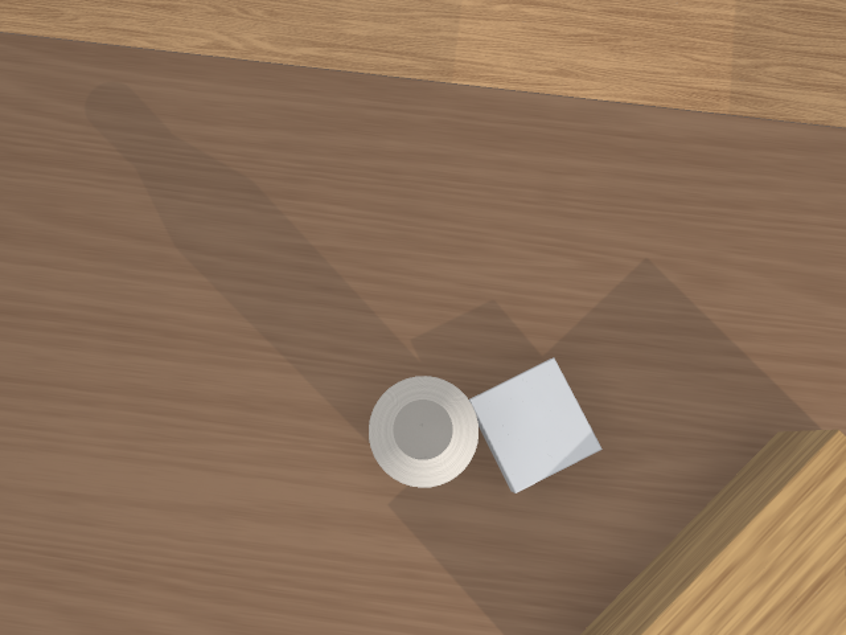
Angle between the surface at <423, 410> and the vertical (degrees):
90
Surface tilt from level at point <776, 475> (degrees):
90
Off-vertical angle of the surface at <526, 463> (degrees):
90
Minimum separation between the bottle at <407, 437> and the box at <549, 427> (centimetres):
0.4
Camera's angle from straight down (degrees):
10
